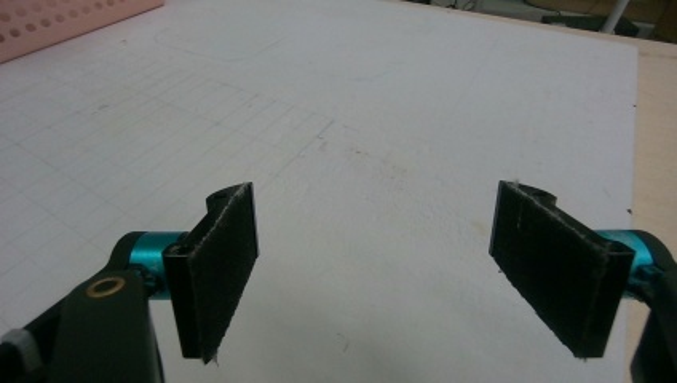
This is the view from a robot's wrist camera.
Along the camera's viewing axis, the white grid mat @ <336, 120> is 268 millimeters out.
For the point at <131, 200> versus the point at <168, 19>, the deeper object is the point at <168, 19>.
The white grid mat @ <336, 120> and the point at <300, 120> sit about 27 millimeters from each other.
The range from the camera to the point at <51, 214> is 211 millimeters.
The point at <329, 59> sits 339 millimeters from the camera.
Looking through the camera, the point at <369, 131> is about 256 millimeters away.
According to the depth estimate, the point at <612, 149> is 238 millimeters from the camera.
